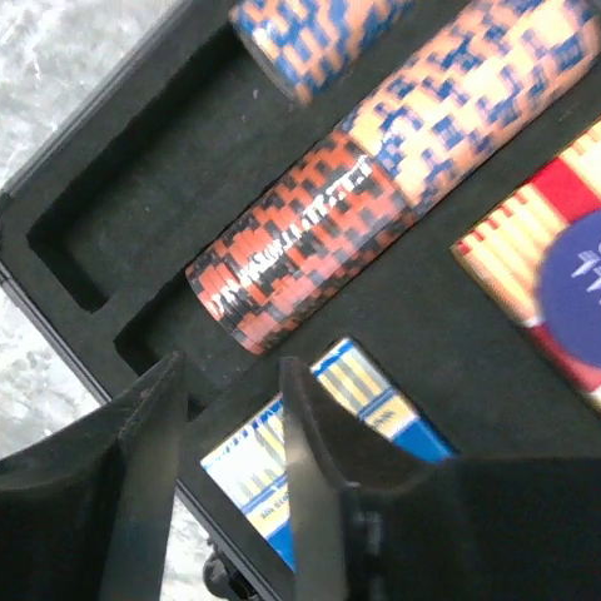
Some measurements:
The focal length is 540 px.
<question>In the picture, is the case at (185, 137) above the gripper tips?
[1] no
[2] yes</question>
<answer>2</answer>
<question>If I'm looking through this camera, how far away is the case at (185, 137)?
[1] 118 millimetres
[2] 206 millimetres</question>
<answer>2</answer>
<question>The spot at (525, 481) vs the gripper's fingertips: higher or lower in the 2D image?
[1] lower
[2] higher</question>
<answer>1</answer>
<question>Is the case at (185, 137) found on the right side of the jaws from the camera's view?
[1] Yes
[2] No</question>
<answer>2</answer>
